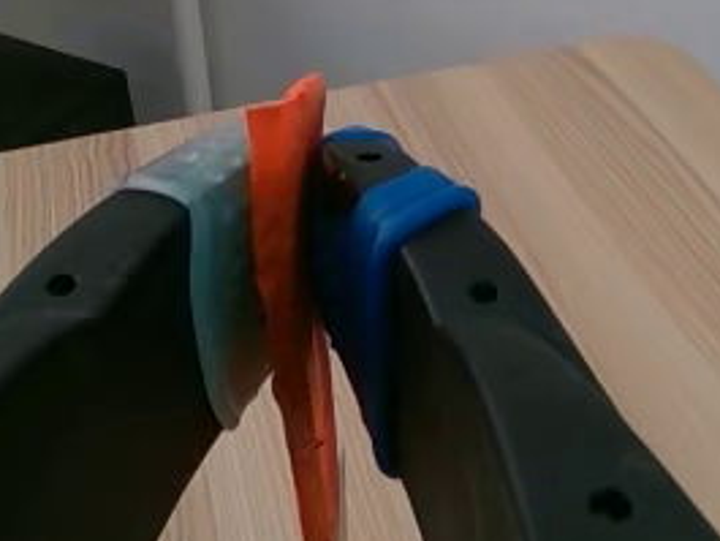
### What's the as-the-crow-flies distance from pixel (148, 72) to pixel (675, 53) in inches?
approx. 31 inches

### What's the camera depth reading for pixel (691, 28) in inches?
approx. 38 inches

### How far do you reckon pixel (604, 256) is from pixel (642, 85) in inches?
approx. 7 inches

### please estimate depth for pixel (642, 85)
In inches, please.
approx. 29 inches

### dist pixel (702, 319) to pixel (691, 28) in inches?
approx. 19 inches

